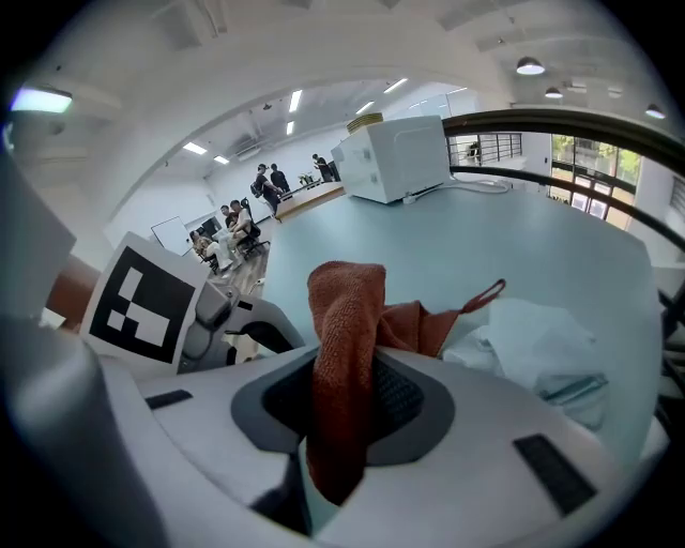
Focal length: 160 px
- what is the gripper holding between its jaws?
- a reddish-brown cloth
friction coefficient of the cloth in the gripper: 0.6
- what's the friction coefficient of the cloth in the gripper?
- the cloth's friction coefficient is 0.6.
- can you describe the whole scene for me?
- a gripper is holding a reddish-brown cloth over a pale table, with a white boxy appliance towards the back and some crumpled pale material off to the right. a black and white square marker is on the left. behind the table is a bright room with several people standing or sitting, and windows on the right.
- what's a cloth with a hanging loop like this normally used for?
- it's normally used for wiping or drying things.
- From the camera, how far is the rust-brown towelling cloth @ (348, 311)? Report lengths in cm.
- Approx. 10.1 cm.
